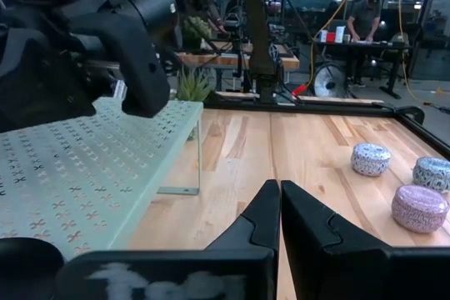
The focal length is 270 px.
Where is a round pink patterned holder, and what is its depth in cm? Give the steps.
Location: (420, 205)
Edge pixels: (411, 230), (426, 188)
Apparent size = √((426 - 411)² + (230 - 188)²) = 45 px
Actual size ≈ 6.0 cm
Distance = focal length × actual size / apparent size = 270 × 6.0 / 45 = 36.0 cm
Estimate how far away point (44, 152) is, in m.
0.21
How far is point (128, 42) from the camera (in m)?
0.15
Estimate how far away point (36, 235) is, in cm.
13.3
